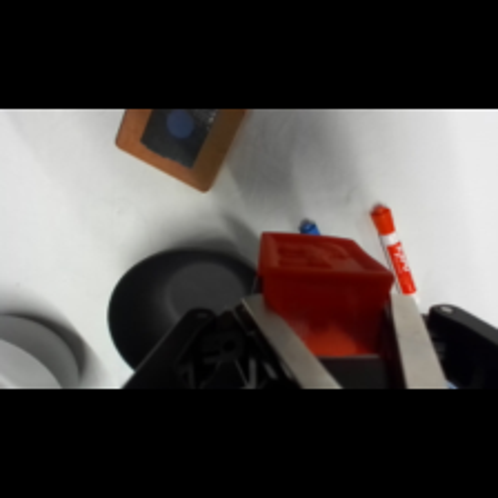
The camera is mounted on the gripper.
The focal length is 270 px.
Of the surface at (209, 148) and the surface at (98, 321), the surface at (209, 148) is higher.
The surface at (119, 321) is fifty-three millimetres above the work surface.
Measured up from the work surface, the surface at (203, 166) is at thirty-six millimetres.
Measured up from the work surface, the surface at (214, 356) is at one hundred ninety-seven millimetres.
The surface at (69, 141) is zero millimetres above the work surface.
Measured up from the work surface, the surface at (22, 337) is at fifty millimetres.
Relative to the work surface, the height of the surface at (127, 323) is forty-five millimetres.
